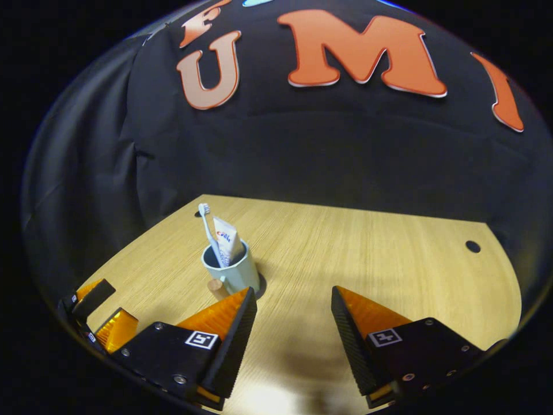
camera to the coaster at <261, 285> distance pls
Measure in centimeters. 35.6 centimeters.
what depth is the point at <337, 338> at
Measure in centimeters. 21.1 centimeters.
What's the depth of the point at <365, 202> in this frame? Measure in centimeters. 46.0 centimeters.
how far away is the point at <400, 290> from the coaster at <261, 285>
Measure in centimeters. 28.6 centimeters.
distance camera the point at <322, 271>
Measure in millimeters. 367 millimeters.
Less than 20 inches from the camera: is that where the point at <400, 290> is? Yes.
